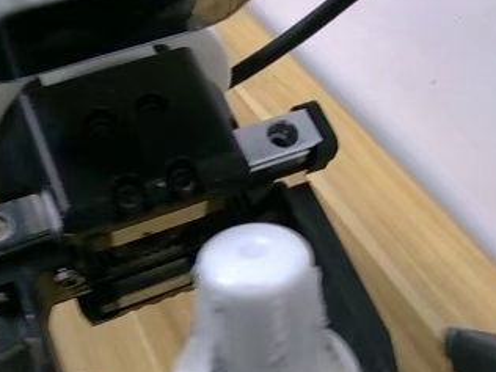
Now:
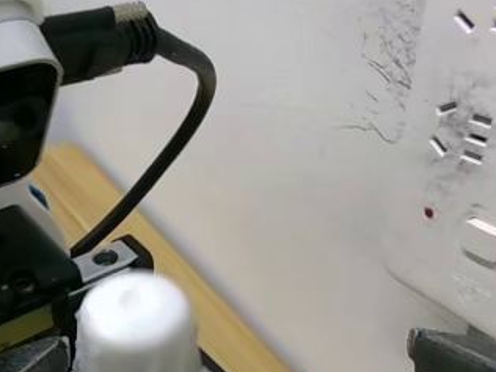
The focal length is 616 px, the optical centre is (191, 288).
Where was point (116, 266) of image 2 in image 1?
[294, 149]
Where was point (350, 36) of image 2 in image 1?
out of view
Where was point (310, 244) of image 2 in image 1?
out of view
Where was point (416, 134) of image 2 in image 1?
out of view
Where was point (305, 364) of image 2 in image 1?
out of view
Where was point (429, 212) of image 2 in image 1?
out of view
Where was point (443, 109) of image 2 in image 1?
out of view
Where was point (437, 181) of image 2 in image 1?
out of view
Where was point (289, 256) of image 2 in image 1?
out of view
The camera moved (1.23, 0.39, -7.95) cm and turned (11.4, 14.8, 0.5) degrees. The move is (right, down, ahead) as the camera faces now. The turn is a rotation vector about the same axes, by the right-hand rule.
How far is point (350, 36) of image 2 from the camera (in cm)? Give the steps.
Match in image 1: out of view, so can't triangulate
Estimated depth ≈ 28.2 cm
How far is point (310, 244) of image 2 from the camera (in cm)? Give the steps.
Match in image 1: out of view, so can't triangulate
Estimated depth ≈ 37.1 cm
